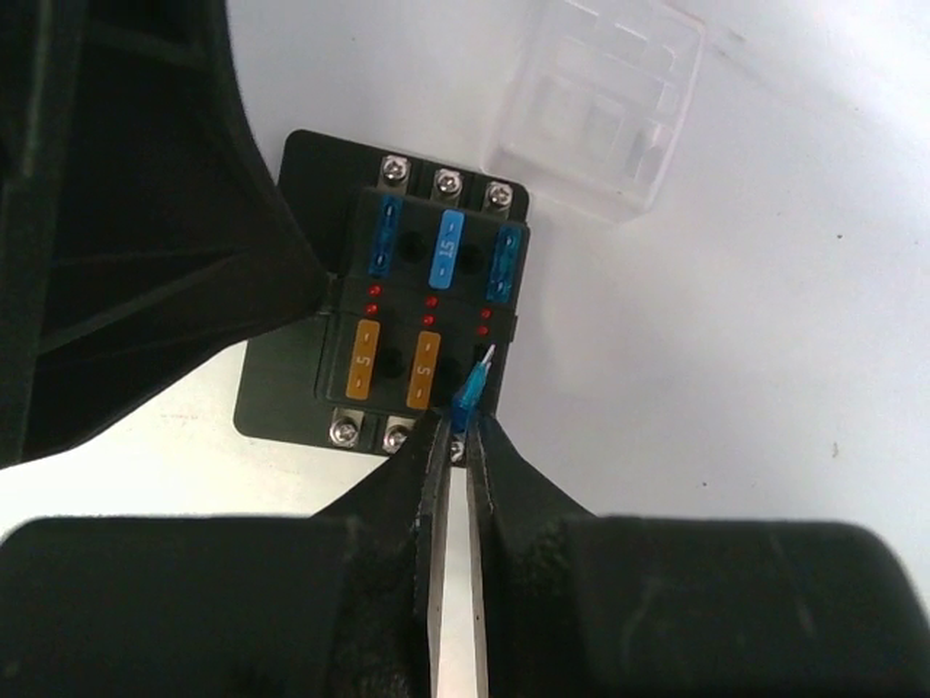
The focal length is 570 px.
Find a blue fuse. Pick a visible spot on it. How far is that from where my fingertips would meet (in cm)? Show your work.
Where the fingertips would meet: pixel (447, 422), depth ≈ 14.9 cm
Blue fuse: pixel (454, 218), depth ≈ 14.7 cm
Ahead = object depth - fingertip depth = 14.7 - 14.9 = -0.2 cm
Right of the fingertips ≈ 0.2 cm
Down from the fingertips ≈ -5.2 cm
Distance = √(ahead² + right² + down²) = √((-0.2)² + 0.2² + (-5.2)²) = 5.2 cm
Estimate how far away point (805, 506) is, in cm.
19.9
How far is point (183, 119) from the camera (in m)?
0.08
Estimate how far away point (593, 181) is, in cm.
17.6
